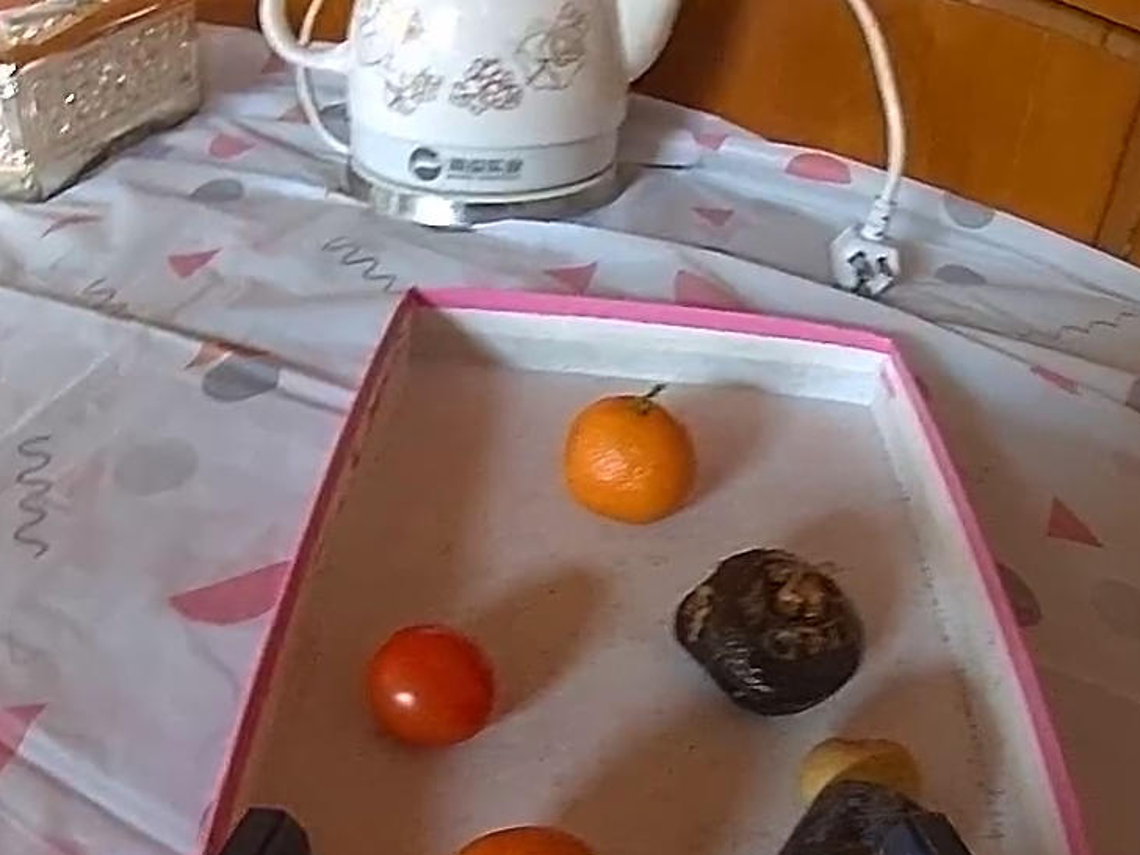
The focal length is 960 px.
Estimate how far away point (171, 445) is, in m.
0.31
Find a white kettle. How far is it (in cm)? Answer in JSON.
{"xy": [484, 61], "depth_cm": 40.0}
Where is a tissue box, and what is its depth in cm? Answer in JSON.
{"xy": [61, 88], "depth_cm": 44.8}
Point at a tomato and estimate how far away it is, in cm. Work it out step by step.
Location: (429, 685)
Edge pixels: (362, 686), (495, 686)
Size in the image = 495 − 362 = 133 px
Actual size ≈ 3.1 cm
Depth = focal length × actual size ÷ size in the image = 960 × 3.1 ÷ 133 = 22.4 cm
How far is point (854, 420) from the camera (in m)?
0.35
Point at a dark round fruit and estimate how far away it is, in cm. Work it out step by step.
Location: (769, 630)
Edge pixels: (716, 567), (832, 696)
Size in the image = √((832 − 716)² + (696 − 567)²) = 173 px
Actual size ≈ 4.5 cm
Depth = focal length × actual size ÷ size in the image = 960 × 4.5 ÷ 173 = 25.0 cm
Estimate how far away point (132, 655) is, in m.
0.24
